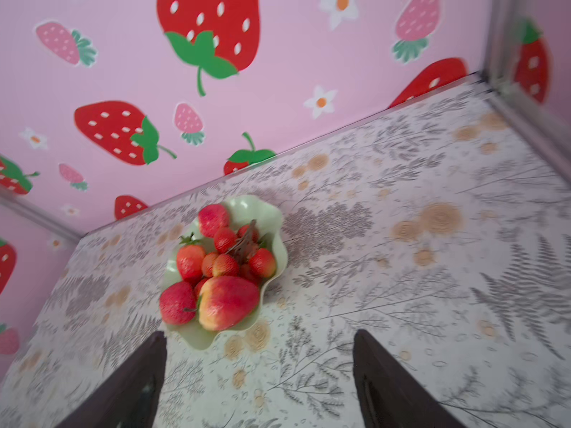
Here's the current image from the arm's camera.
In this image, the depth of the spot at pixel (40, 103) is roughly 45.9 centimetres.
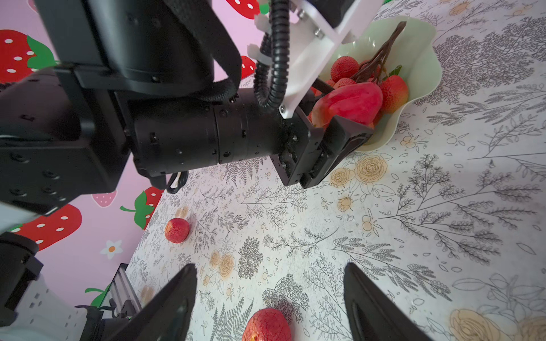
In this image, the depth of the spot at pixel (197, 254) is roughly 42.5 centimetres.
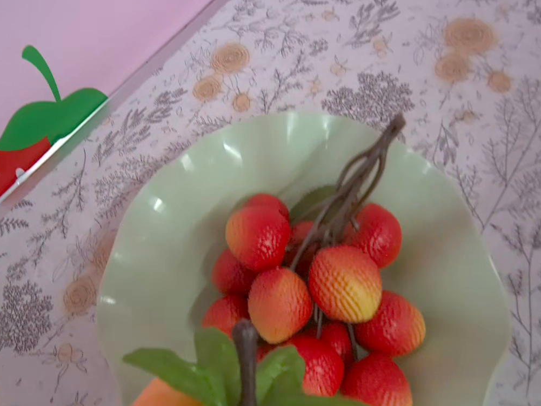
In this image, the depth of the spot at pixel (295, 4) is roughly 41.3 centimetres.
